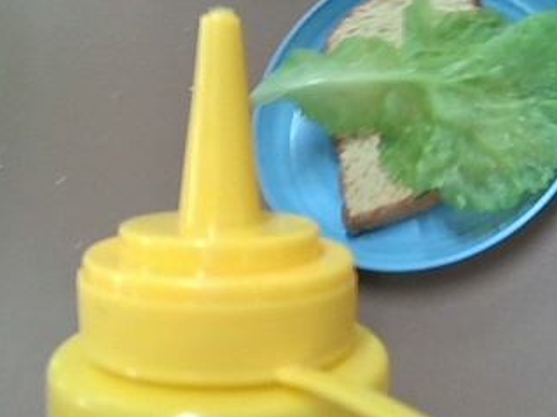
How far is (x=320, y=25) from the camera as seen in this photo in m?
0.427

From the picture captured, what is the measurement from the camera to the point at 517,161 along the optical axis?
338 millimetres

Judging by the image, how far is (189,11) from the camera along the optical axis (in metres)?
0.511

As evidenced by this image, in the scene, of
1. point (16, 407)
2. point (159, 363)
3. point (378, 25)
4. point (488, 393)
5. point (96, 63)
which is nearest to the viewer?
point (159, 363)

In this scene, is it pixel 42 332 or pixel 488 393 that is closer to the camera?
pixel 488 393

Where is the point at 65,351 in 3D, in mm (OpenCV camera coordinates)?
(-30, 20, 96)

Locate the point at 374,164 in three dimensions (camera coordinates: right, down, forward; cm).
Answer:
(5.4, -2.4, 37.8)

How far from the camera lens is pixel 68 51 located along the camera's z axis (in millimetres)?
558

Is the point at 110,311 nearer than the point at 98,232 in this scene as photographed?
Yes

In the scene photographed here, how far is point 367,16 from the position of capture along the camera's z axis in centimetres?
40.1

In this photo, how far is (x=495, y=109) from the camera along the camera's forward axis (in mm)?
342

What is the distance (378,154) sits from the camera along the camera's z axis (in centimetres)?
37.7

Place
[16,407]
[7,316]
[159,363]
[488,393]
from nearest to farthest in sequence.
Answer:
[159,363]
[488,393]
[16,407]
[7,316]

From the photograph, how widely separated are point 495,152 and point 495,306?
0.260 feet

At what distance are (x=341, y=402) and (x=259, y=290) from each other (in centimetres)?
1.7

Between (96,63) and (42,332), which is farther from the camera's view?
(96,63)

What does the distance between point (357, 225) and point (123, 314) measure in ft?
0.972

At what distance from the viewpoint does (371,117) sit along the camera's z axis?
1.219ft

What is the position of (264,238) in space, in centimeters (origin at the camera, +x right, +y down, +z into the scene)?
(-0.2, 0.4, 9.0)

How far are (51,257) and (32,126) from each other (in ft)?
0.391

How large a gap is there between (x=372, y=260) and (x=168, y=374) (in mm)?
292

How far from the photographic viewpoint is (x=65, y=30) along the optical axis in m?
0.568

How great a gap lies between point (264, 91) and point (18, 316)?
261 millimetres
